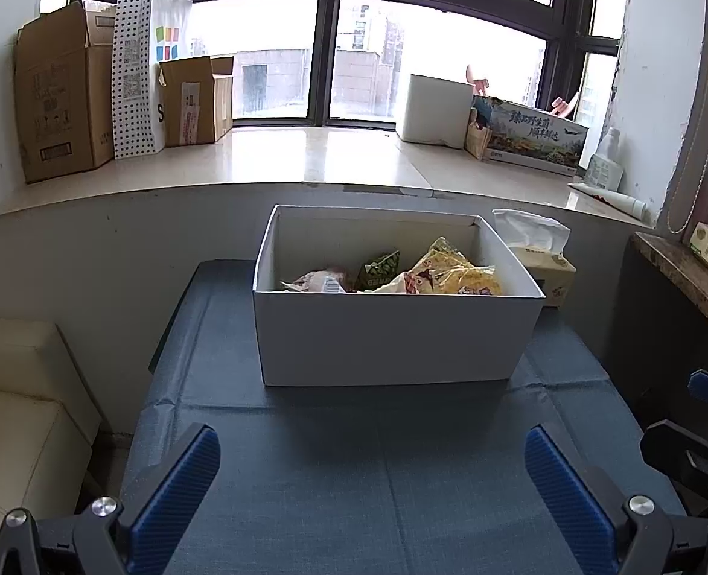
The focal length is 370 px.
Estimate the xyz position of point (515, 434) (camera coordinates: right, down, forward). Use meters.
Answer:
(0.169, 0.152, 0.340)

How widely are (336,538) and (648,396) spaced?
1332 millimetres

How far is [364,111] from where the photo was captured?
3.362 feet

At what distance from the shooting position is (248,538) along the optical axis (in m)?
0.238

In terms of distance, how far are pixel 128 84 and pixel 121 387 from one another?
69.1cm

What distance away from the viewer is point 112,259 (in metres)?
0.562

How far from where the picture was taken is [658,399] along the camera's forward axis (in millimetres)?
990

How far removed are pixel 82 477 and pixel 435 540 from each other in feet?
2.752

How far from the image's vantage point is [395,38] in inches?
35.36

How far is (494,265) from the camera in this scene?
18.12 inches

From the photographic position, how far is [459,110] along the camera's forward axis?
83.1 centimetres

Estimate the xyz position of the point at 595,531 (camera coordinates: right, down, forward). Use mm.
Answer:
(55, 55, 58)

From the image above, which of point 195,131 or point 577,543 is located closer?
point 577,543

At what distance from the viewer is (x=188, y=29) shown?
771 millimetres

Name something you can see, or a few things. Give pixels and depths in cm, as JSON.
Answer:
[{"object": "yellow bag", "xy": [457, 275], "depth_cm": 41.6}, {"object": "paper bag", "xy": [143, 73], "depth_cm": 60.5}, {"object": "white open box", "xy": [394, 338], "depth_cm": 35.1}, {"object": "blue-covered table", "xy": [381, 516], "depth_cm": 26.5}, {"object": "green packet", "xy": [378, 269], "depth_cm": 49.7}]

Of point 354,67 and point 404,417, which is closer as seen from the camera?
point 404,417

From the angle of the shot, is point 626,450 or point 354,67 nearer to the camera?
point 626,450

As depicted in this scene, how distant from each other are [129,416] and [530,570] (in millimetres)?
936
